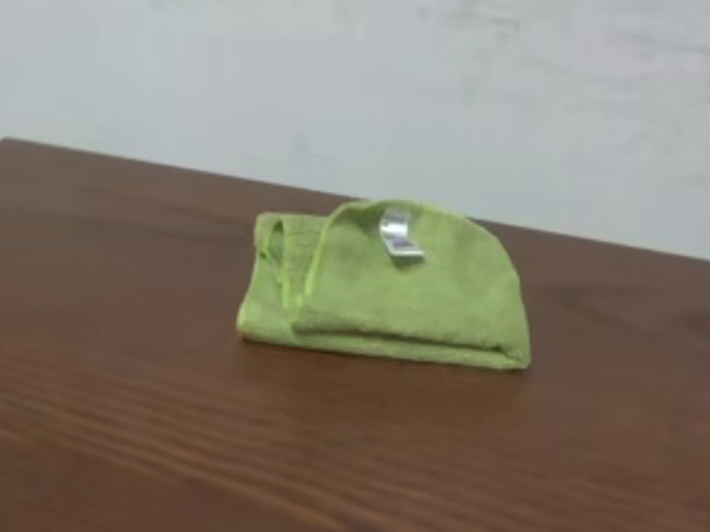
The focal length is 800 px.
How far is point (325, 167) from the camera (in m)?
0.694
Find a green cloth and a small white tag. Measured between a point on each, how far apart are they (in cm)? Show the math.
Green cloth: pixel (350, 301), depth ≈ 45.6 cm
Small white tag: pixel (403, 247), depth ≈ 49.0 cm
Offset in the image plane ≈ 4.7 cm
Depth offset = 49.0 - 45.6 = 3.4 cm
Straight-line distance = √(offset in the image plane² + depth offset²) = √(4.7² + 3.4²) = 5.8 cm
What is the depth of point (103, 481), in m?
0.357
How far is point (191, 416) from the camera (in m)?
0.402
